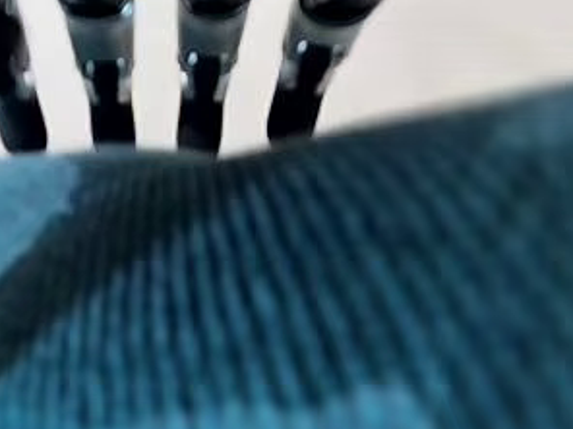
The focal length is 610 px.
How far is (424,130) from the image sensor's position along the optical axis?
0.265ft

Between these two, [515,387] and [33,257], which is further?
[33,257]

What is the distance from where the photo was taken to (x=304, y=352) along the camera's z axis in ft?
0.200

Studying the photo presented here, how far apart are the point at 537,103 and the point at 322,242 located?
0.031 metres

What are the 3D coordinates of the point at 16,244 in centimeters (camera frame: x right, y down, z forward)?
(-4.0, 0.4, 8.5)

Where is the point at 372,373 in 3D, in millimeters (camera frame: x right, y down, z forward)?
(8, 15, 59)

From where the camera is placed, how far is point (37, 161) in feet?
0.335

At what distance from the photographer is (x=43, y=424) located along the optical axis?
0.061 m

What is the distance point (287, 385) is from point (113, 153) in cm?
5.5

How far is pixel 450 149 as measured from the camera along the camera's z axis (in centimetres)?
7.7

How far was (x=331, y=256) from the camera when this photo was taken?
0.069m

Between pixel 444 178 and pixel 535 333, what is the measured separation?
0.069 feet

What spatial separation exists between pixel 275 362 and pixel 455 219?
0.080 ft

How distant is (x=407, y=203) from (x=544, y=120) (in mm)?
18

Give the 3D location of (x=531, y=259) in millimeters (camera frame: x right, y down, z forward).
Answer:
(23, 5, 64)

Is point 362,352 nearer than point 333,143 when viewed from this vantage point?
Yes

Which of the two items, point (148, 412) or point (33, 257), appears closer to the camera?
point (148, 412)

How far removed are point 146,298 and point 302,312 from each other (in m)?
0.019

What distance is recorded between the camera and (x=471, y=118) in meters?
0.080

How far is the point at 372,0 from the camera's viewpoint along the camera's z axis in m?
0.126

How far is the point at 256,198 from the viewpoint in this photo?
7.8cm
